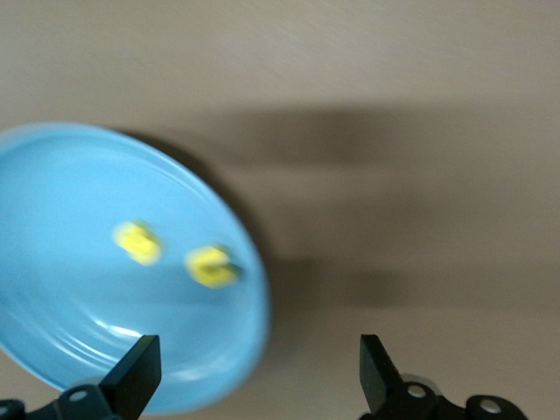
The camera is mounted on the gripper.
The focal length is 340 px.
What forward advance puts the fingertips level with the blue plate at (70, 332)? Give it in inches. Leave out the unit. 3.0
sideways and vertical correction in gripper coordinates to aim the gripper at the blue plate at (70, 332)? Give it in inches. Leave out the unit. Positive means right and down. -5.6, 1.2
